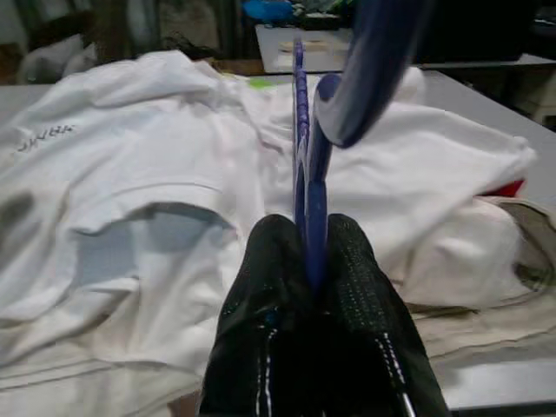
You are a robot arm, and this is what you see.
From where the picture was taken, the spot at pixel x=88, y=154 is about 262 mm away.
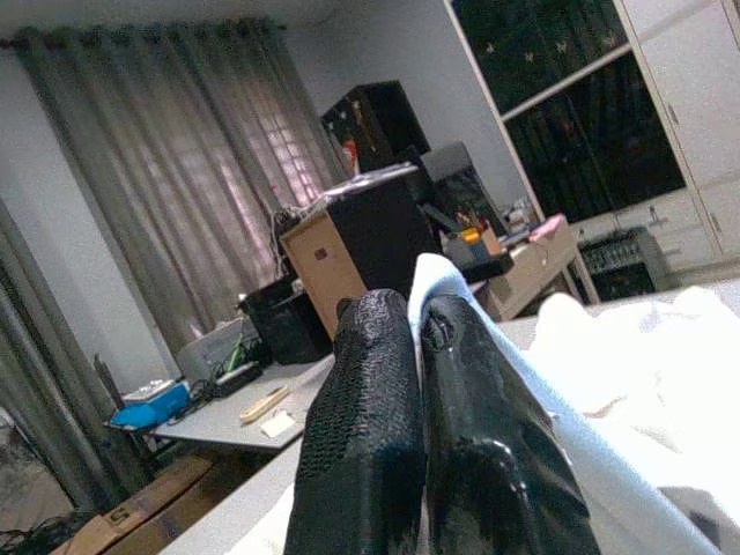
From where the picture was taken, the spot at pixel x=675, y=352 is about 335 mm away.
